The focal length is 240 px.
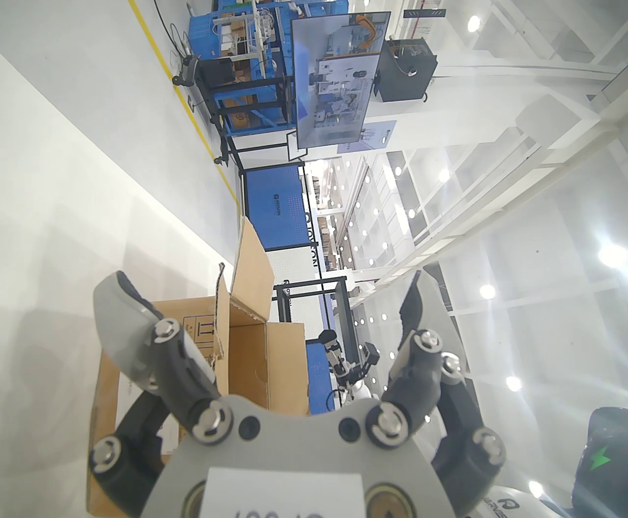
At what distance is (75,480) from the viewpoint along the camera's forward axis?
19.8cm

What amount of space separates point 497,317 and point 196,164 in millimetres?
5471

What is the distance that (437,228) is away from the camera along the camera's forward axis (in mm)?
4655

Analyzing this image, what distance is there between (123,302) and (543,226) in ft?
18.865

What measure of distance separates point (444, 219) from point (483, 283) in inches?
56.49

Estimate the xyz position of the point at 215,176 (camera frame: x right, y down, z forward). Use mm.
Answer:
(-1006, -1025, 2752)

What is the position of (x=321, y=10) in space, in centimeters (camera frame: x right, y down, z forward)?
(23.2, -275.5, 237.8)

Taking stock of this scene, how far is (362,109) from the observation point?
102.35 inches

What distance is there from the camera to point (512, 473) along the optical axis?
3.851 metres

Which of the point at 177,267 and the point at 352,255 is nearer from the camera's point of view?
the point at 177,267

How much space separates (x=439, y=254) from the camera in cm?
516.3

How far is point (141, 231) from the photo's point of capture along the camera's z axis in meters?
0.373

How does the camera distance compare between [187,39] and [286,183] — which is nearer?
[187,39]

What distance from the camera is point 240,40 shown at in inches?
91.39

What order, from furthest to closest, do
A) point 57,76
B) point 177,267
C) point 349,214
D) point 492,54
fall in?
point 349,214
point 492,54
point 57,76
point 177,267

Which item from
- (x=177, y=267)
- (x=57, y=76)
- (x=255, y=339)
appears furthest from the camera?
(x=57, y=76)

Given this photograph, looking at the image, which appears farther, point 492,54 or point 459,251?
point 459,251

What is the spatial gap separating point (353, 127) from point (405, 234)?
3.331 meters

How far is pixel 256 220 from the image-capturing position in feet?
12.148

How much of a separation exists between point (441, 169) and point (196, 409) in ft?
18.357

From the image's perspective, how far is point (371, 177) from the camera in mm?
5737

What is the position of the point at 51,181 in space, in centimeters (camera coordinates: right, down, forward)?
(-26.2, -8.6, 22.8)

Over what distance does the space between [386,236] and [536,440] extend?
4848 millimetres
